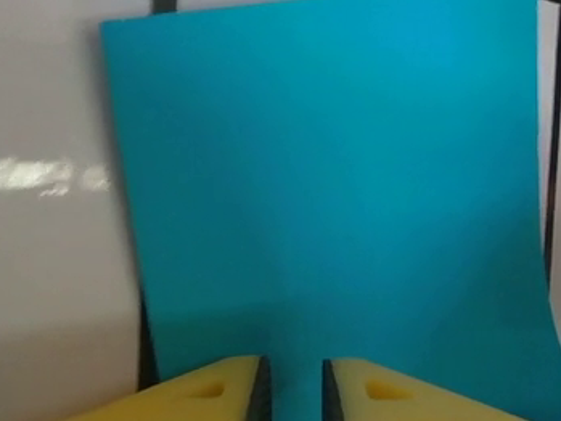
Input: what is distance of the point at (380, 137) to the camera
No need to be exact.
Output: ~11 centimeters.
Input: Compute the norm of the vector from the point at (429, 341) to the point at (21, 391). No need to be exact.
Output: ~7 centimeters.
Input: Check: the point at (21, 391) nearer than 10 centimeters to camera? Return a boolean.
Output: True
